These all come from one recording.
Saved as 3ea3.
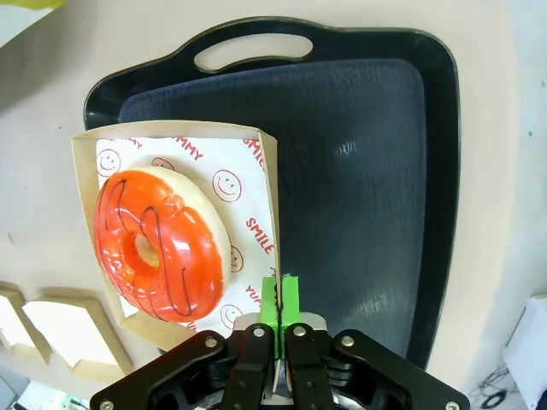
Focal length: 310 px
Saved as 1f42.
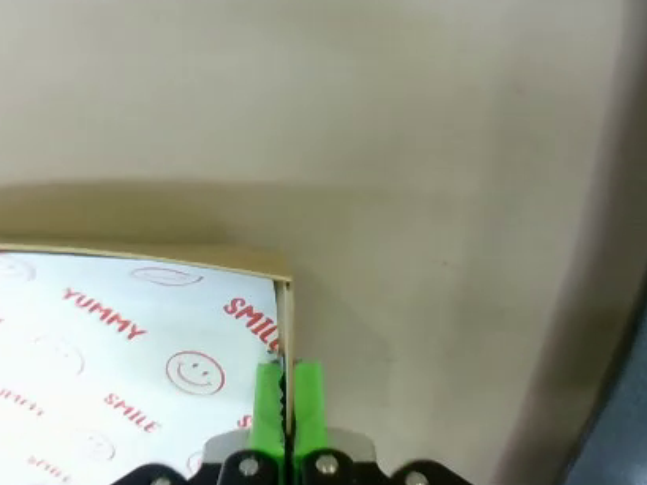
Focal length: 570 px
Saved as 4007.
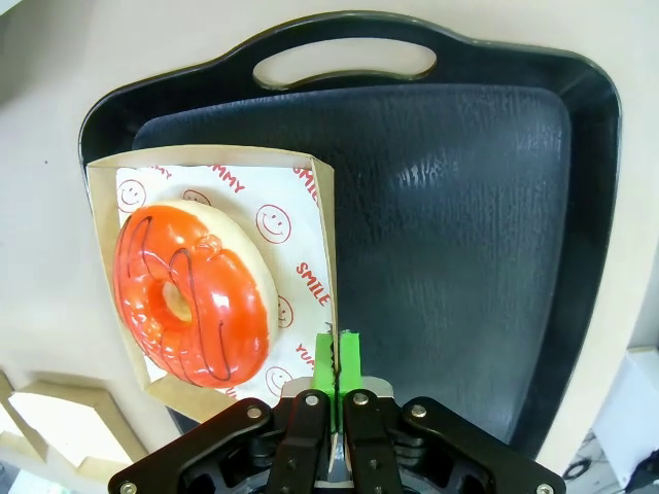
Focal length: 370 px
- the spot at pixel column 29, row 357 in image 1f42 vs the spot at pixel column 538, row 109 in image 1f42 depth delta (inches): 0.8
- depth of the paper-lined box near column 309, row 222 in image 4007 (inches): 5.9
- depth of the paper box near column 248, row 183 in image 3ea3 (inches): 5.9
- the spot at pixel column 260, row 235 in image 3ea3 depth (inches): 6.2
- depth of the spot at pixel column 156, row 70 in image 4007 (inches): 6.8
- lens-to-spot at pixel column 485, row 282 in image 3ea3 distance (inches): 10.4
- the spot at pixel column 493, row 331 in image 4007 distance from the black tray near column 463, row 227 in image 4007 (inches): 3.1
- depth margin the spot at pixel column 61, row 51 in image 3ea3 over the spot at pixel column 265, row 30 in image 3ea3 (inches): 1.7
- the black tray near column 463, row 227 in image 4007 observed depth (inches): 7.8
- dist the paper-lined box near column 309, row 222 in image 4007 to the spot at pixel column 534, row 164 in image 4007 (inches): 5.1
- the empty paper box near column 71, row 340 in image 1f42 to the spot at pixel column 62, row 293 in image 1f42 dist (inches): 0.7
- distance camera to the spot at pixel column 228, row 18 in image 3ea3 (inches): 8.0
